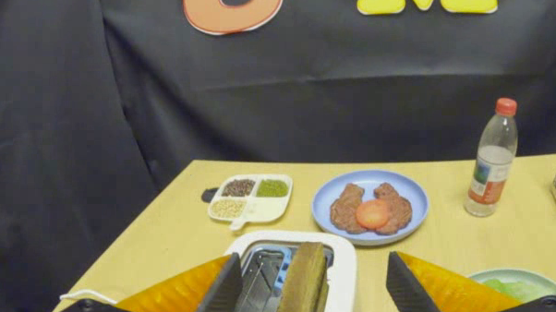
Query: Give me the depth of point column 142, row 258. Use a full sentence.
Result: The distance between the lens and point column 142, row 258 is 0.488 m.
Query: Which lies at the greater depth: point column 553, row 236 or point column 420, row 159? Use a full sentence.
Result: Given point column 553, row 236 and point column 420, row 159, the farther one from the lens is point column 420, row 159.
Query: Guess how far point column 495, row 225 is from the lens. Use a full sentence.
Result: Point column 495, row 225 appears at a camera distance of 0.407 m.
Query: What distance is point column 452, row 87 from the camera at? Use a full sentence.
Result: The picture puts point column 452, row 87 at a depth of 0.648 m.
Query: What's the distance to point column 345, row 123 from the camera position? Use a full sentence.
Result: The distance between the lens and point column 345, row 123 is 0.791 m.
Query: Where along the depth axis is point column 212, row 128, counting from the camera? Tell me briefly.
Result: The depth of point column 212, row 128 is 0.892 m.
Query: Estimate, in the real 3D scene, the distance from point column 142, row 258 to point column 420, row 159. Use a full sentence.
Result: A string stretched from point column 142, row 258 to point column 420, row 159 would measure 0.754 m.
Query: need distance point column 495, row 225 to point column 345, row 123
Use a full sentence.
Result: The direct distance between point column 495, row 225 and point column 345, row 123 works out to 0.499 m.
